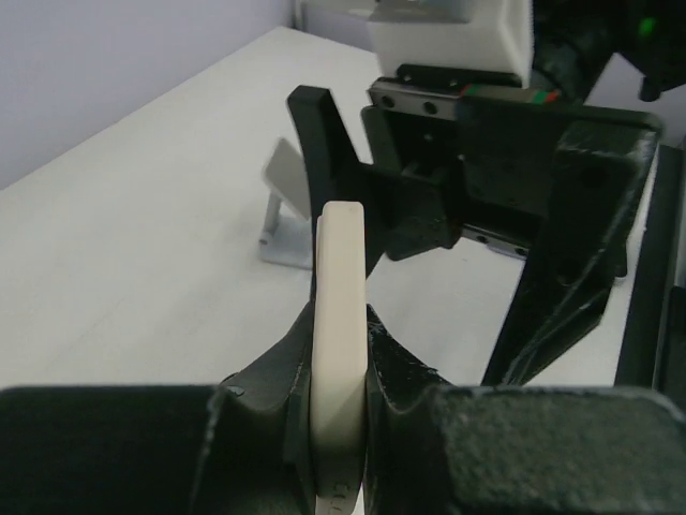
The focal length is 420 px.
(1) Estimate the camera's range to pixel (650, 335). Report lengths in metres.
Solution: Pixel (650, 335) sits about 0.416 m away.
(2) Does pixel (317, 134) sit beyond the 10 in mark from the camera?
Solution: No
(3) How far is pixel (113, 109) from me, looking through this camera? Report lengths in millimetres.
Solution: It's roughly 606 mm from the lens.
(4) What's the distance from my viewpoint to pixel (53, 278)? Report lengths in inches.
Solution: 16.9 in.
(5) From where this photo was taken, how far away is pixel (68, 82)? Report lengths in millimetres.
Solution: It's about 538 mm away.
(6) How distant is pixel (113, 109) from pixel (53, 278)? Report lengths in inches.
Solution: I'd say 11.8 in.
